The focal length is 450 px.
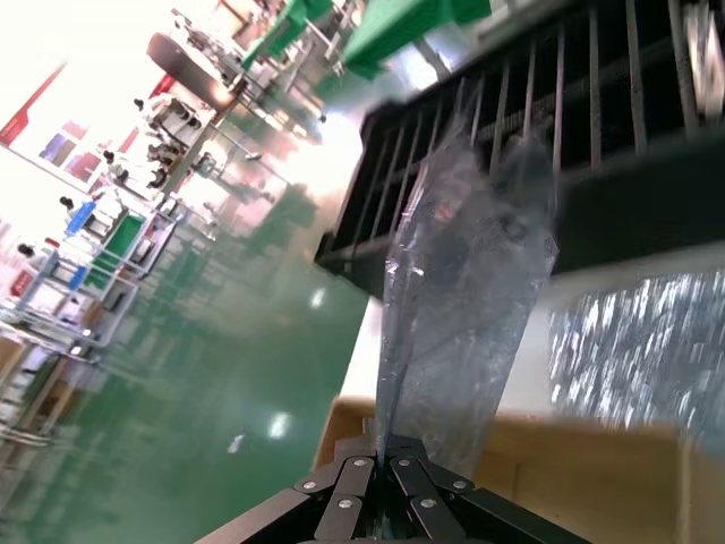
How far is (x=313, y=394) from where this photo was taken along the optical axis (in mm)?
2211

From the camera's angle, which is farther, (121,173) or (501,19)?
(121,173)

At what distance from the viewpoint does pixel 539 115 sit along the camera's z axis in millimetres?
535

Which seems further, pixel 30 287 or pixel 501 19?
pixel 30 287

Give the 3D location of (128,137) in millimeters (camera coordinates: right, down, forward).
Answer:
(-3453, -1975, 6593)

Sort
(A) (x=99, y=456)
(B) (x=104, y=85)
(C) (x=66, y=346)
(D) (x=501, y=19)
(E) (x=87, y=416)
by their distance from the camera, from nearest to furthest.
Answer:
1. (D) (x=501, y=19)
2. (A) (x=99, y=456)
3. (E) (x=87, y=416)
4. (C) (x=66, y=346)
5. (B) (x=104, y=85)

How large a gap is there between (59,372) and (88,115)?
11.893 ft

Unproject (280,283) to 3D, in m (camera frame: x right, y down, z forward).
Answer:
(-0.559, 0.099, 3.149)

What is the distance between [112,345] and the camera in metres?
5.678

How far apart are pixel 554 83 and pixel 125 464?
396.3 cm

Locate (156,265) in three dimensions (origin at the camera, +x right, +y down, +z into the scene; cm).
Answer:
(-285.2, -5.8, 623.4)

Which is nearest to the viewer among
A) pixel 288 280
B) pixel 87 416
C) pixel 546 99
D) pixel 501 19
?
pixel 546 99

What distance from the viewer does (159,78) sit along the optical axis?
6.781m

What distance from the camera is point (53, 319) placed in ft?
17.984

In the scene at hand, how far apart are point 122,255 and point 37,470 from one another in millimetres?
2650

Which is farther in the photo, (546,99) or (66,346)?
(66,346)

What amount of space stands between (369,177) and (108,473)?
3.953 m

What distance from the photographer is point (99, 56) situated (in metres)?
6.349

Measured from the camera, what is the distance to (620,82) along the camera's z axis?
0.465 meters

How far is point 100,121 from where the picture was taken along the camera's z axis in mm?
6407

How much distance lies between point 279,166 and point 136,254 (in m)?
2.844

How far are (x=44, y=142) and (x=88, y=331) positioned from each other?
269.9cm

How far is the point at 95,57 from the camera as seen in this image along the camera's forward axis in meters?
6.323
